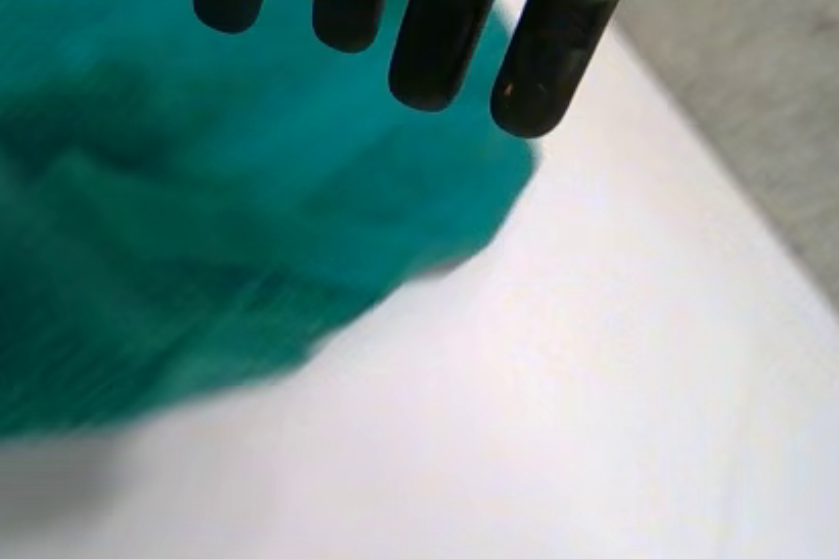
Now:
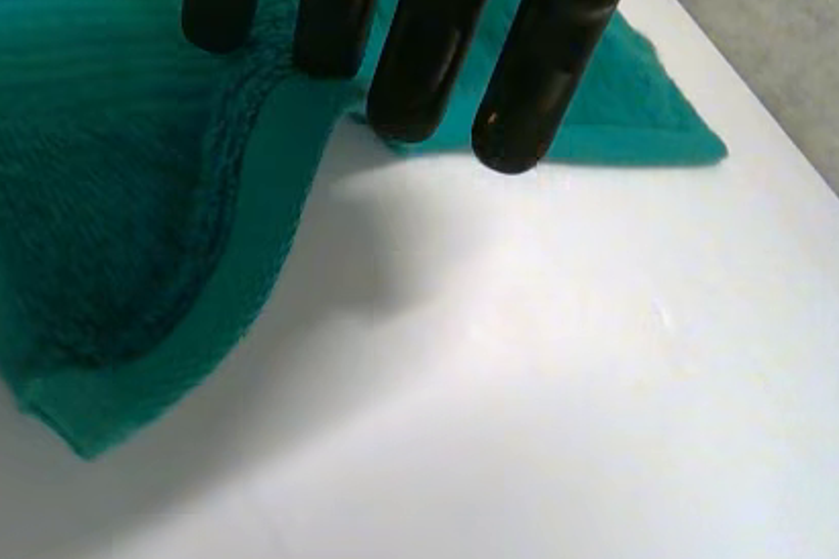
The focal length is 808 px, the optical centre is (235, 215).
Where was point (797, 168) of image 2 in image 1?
[624, 64]
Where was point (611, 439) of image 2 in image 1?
[476, 365]
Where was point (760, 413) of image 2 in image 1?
[581, 311]
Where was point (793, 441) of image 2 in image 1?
[604, 326]
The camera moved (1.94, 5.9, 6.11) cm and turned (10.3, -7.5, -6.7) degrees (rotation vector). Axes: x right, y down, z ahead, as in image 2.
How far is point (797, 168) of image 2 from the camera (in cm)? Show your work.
In image 1: (624, 64)
Lens distortion: small
Corrected for the turn = (624, 64) rotated by (-10.3, 7.5, 6.7) degrees = (765, 261)
Shift in y = 261 - 168 = 93 px
Pixels from centre = 261 - 215 = 46 px
Depth = (focal length * move down - pixels from centre * move ahead) / shift = (808 * 5.9 - 46 * 6.11) / 93 = (4767.2 - 281.06) / 93 = 4486.14 / 93 = 48.2 cm
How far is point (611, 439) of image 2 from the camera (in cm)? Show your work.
In image 1: (476, 365)
Lens distortion: small
Corrected for the turn = (476, 365) rotated by (-10.3, 7.5, 6.7) degrees = (584, 571)
Shift in y = 571 - 439 = 132 px
Pixels from centre = 571 - 215 = 356 px
Depth = (focal length * move down - pixels from centre * move ahead) / shift = (808 * 5.9 - 356 * 6.11) / 132 = (4767.2 - 2175.16) / 132 = 2592.04 / 132 = 19.6 cm
